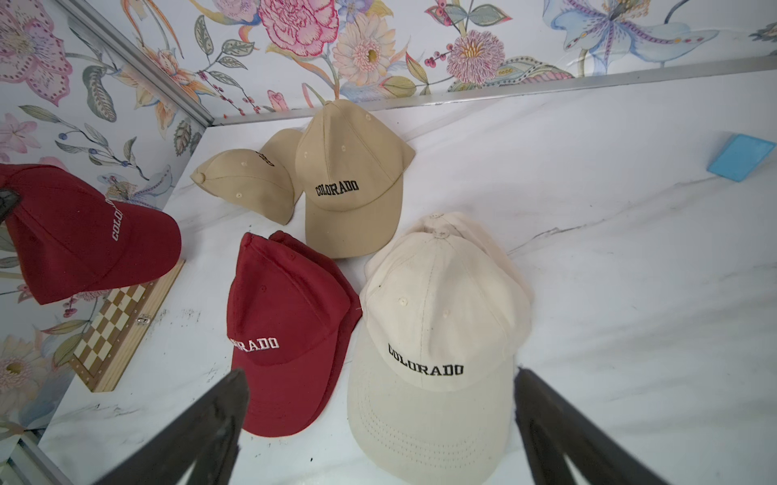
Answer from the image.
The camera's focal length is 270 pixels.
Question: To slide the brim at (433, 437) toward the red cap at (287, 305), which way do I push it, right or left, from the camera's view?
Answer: left

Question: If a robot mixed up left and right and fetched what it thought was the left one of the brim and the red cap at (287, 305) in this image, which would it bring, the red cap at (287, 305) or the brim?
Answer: the brim

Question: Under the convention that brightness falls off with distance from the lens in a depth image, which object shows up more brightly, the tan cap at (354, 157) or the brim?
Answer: the brim

